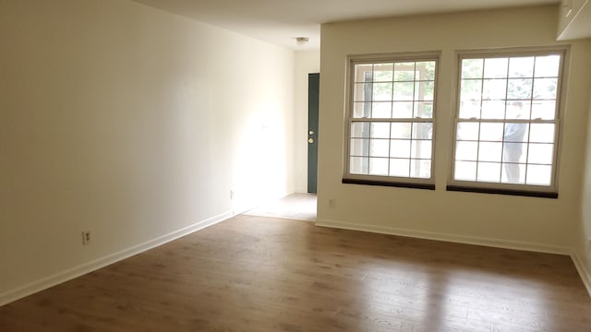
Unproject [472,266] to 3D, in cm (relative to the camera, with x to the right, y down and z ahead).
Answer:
(156, 89, 379)

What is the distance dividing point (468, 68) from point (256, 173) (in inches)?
123

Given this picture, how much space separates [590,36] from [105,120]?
4.25m

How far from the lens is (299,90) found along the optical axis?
23.3 ft

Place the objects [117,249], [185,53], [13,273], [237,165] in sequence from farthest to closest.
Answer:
[237,165] → [185,53] → [117,249] → [13,273]

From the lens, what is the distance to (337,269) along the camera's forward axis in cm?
368

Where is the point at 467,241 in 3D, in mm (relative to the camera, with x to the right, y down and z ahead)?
(1797, 785, 4477)

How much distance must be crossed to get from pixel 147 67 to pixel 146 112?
16.5 inches

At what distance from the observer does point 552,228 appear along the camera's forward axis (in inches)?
165

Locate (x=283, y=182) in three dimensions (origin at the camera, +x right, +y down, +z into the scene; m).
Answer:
(-0.19, 0.26, 7.00)

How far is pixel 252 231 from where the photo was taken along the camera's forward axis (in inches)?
191

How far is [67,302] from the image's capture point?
117 inches

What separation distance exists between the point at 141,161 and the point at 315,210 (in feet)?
8.57

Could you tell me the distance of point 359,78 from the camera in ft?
16.2

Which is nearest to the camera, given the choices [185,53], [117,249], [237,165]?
[117,249]

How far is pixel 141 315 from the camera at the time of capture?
2.80 metres

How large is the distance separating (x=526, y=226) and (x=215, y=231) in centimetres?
325

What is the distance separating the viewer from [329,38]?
4828 mm

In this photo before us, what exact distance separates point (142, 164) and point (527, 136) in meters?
3.78

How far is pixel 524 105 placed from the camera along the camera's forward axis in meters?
4.25

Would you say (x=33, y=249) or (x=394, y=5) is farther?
(x=394, y=5)

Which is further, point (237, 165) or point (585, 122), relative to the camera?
point (237, 165)

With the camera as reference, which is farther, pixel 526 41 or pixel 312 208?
pixel 312 208
